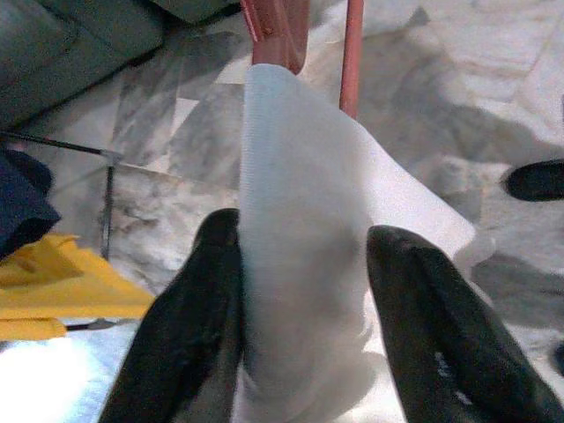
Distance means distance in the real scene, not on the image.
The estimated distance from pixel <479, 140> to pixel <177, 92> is 87.4 centimetres.
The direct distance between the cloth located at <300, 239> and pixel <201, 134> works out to 101.4 centimetres.
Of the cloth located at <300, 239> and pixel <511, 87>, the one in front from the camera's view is the cloth located at <300, 239>.
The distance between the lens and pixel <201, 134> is 103.6 centimetres.
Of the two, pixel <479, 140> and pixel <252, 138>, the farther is pixel <479, 140>.
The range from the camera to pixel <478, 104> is 71.6 centimetres.
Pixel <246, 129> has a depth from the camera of 8.0 centimetres.
